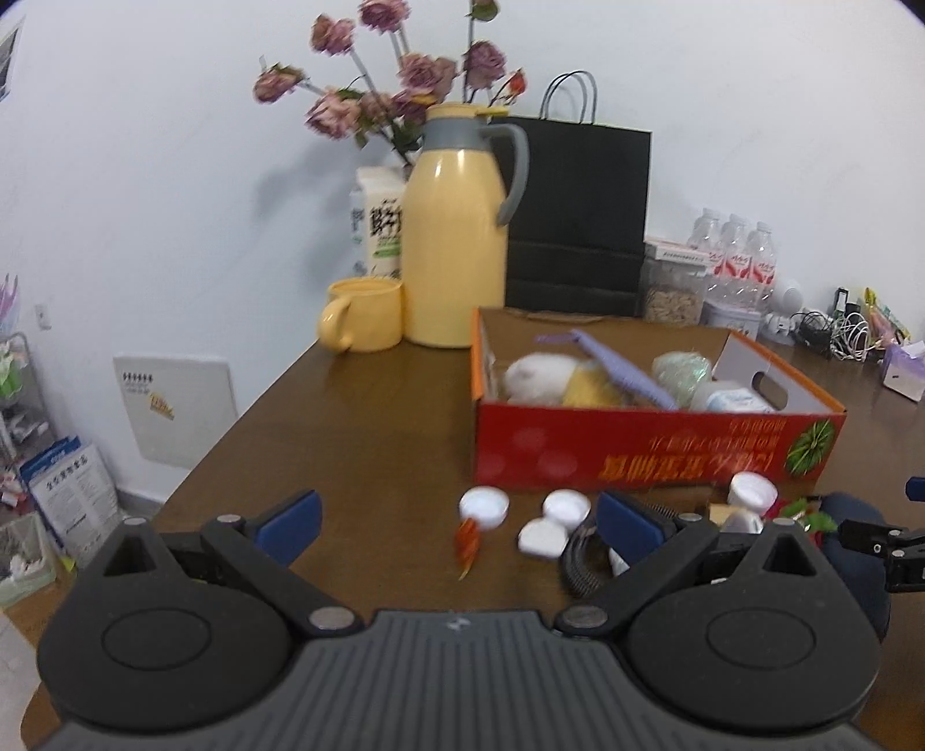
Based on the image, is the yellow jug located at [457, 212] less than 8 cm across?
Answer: Nope
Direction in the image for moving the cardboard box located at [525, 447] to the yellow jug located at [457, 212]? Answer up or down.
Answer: Up
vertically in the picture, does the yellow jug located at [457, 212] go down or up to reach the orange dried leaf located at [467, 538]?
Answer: Down
